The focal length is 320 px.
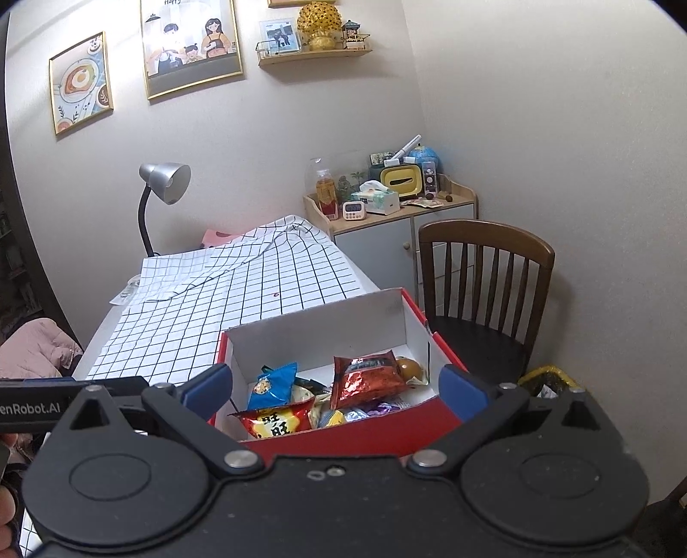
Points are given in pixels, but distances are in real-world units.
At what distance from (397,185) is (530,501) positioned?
1.26 m

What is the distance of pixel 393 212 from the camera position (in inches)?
43.67

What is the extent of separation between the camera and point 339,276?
2.602 feet

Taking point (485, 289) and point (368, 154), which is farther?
point (368, 154)

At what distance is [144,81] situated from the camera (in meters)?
0.87

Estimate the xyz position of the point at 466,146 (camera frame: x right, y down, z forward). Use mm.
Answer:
(499, -570, 1075)

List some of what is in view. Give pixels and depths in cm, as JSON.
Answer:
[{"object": "yellow bin", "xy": [548, 379], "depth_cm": 92.0}, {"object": "wooden chair", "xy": [485, 274], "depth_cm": 100.5}, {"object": "cluttered cabinet", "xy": [379, 247], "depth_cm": 109.3}]

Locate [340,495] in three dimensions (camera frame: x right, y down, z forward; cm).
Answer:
(0.0, 3.5, 4.8)

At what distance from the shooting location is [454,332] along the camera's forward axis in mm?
1010

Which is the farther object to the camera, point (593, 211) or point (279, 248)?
point (279, 248)

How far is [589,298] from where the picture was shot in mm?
737

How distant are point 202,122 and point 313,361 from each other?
105.5cm

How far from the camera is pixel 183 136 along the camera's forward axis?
3.382ft

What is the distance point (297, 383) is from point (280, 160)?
3.344 ft

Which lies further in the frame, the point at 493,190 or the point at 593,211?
the point at 493,190

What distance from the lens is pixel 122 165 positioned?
0.99m

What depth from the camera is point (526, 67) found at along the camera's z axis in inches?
25.75

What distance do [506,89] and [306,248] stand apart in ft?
2.79
